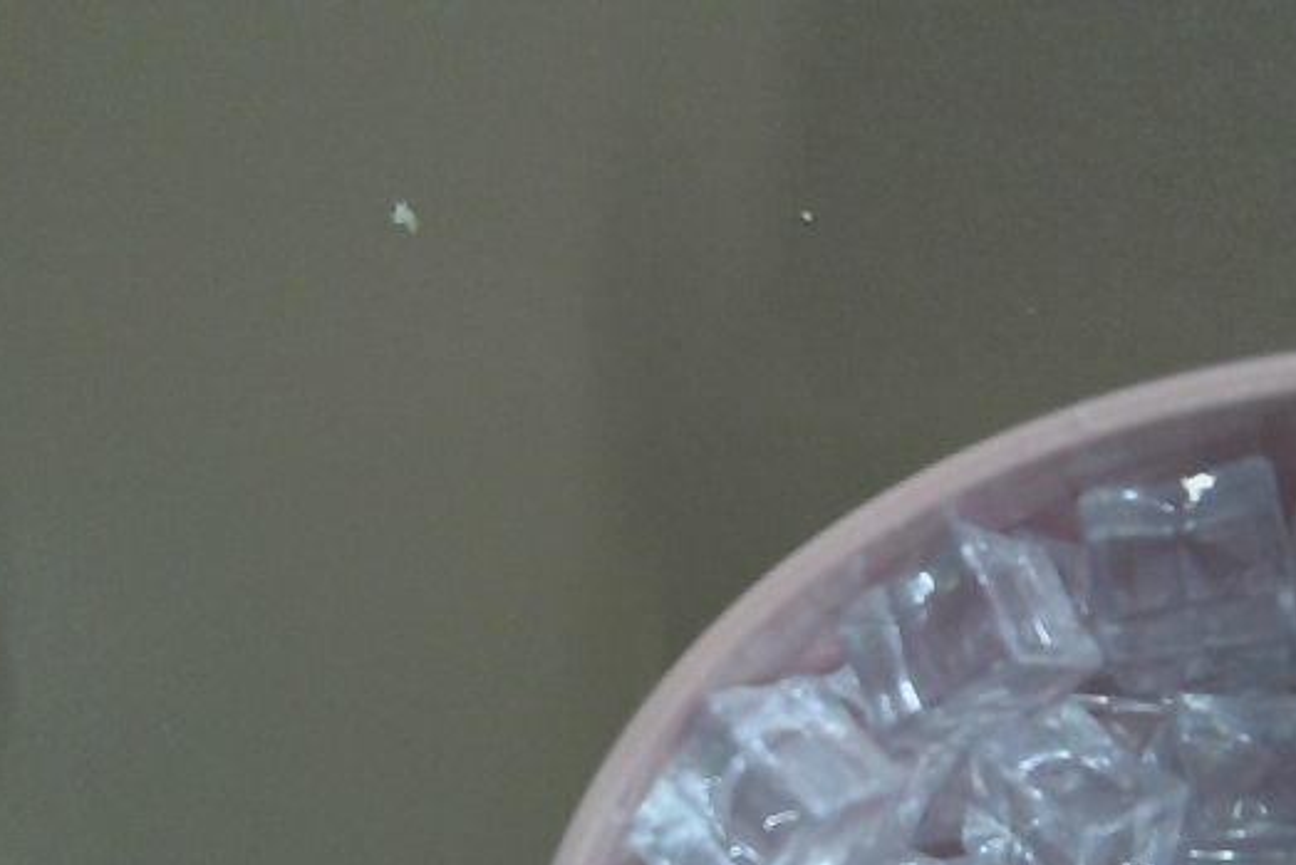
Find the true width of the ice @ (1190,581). 2.5 cm
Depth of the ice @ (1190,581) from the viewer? 14.8 cm
